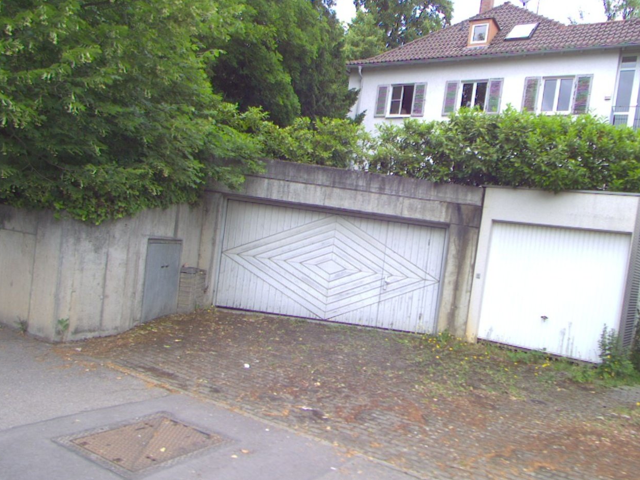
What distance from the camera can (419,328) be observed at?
989cm

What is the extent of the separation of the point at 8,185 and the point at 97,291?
1600 millimetres

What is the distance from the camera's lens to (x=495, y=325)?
9.45m

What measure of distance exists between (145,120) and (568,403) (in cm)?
676

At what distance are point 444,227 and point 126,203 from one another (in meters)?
5.79

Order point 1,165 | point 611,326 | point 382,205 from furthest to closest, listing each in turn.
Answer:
1. point 382,205
2. point 611,326
3. point 1,165

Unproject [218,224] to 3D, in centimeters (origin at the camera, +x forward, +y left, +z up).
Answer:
(1010, 194, 27)

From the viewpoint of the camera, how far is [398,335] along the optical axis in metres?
9.68

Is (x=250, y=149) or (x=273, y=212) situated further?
(x=273, y=212)

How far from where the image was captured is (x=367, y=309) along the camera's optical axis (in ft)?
33.0

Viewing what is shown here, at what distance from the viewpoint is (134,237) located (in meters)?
7.29

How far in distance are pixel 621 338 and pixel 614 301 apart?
0.64m

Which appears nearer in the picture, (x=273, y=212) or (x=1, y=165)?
(x=1, y=165)

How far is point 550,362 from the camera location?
890 centimetres

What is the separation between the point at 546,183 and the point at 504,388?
378 cm

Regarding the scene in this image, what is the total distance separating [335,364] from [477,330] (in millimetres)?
3825

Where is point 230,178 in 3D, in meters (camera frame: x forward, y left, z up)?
(9.99, 1.68, 1.11)

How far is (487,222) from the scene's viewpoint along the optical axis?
9.55m

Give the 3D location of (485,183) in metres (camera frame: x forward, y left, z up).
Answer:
(9.77, -3.21, 1.05)

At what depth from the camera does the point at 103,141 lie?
24.5 ft

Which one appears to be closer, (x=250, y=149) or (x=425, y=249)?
(x=250, y=149)

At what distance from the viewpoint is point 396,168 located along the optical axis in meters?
9.96

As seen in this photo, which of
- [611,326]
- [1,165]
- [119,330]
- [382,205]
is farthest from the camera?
[382,205]
